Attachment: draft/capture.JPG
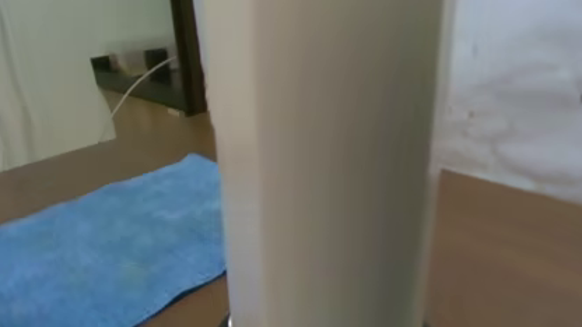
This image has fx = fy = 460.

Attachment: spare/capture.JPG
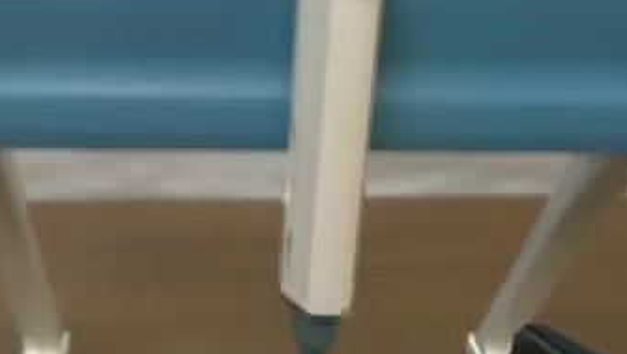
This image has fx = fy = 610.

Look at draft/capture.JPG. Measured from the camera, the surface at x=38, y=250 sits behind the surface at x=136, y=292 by 91 millimetres.
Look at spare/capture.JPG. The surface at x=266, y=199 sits 565 millimetres from the camera.
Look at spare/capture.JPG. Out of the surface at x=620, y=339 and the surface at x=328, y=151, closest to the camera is the surface at x=328, y=151.
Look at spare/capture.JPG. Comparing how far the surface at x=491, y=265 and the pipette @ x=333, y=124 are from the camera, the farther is the surface at x=491, y=265.
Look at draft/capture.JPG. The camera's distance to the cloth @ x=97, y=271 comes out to 452 millimetres.
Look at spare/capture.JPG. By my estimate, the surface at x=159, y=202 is 546 millimetres from the camera.
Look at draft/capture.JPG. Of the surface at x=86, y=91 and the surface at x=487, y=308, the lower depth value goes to the surface at x=487, y=308.
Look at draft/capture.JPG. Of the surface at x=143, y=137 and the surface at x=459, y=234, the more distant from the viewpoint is the surface at x=143, y=137.
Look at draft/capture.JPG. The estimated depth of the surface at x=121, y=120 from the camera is 1576 millimetres.
